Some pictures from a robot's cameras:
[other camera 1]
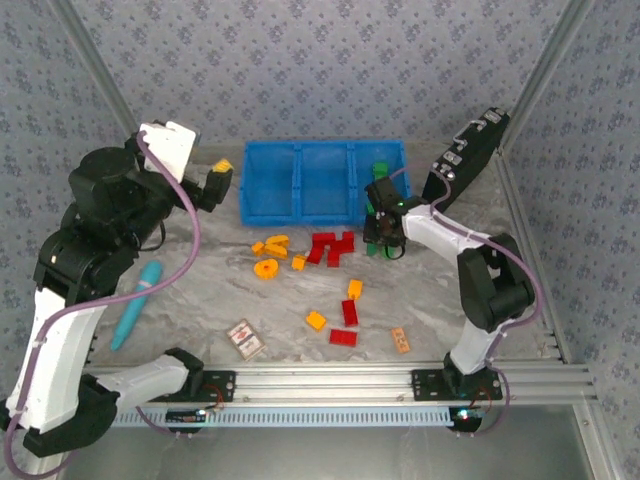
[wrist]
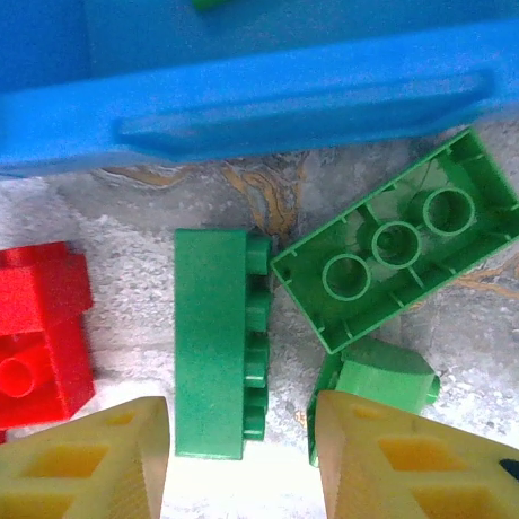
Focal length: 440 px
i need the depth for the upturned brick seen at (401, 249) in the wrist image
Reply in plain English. Looks like 13 cm.
